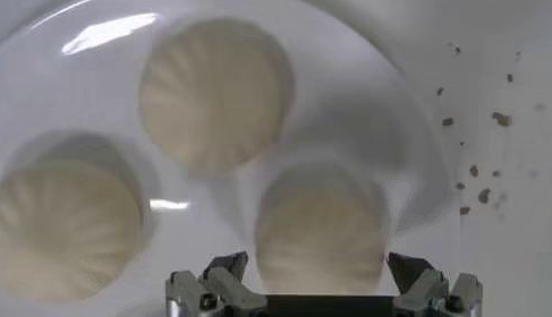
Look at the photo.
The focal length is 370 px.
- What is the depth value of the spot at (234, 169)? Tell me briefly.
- Around 233 millimeters.
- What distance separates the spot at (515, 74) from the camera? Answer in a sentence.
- It's 247 millimeters away.
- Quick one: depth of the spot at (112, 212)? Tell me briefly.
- 221 millimeters or so.
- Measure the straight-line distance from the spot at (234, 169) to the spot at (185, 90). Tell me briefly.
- Close to 55 millimeters.
